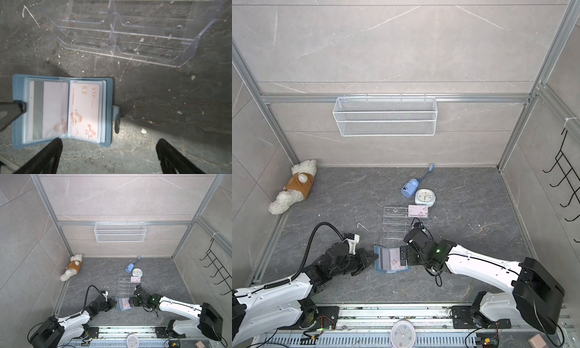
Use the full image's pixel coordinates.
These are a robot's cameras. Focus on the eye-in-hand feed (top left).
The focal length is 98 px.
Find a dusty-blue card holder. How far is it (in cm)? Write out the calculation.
Position in the image: (18, 84)
Endpoints: (25, 111), (119, 112)
Size in pixels = √((119 − 25)² + (112 − 111)²) = 94 px
Actual size ≈ 14.8 cm
Depth = focal length × actual size / size in pixels = 98 × 14.8 / 94 = 15.4 cm
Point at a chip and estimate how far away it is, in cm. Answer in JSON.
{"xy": [84, 90], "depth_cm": 16.6}
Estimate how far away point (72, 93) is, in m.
0.172
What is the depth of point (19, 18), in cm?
22.2
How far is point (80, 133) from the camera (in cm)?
16.8
